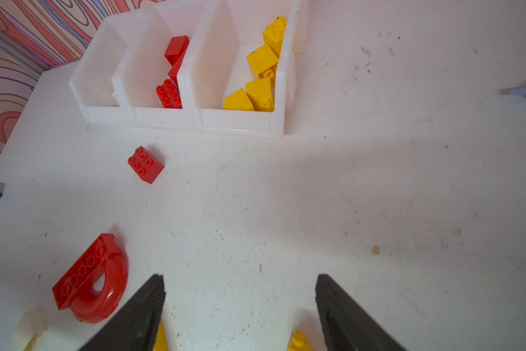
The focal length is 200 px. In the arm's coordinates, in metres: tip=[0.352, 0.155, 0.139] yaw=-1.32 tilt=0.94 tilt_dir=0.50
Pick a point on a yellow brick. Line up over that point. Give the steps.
Yellow brick: pixel (259, 87)
Spot straight below the gripper: (278, 278)
Gap right in the image ≈ -0.004 m
Gap up in the image ≈ 0.201 m
Image right, in the arm's axes = (cos(yaw), sin(yaw)) = (cos(-1.32), sin(-1.32)) = (0.248, -0.969)
Image up, in the arm's axes = (-sin(yaw), cos(yaw)) = (0.969, 0.248)
Move = gap right × image right + gap up × image up = -0.004 × (0.248, -0.969) + 0.201 × (0.969, 0.248) = (0.194, 0.054) m
New position = tip + move = (0.352, 0.155) + (0.194, 0.054) = (0.546, 0.209) m
Distance to move = √(0.194² + 0.054²) = 0.201 m
Lined up before moving (within 0.02 m)? 0.201 ≥ 0.02, so no
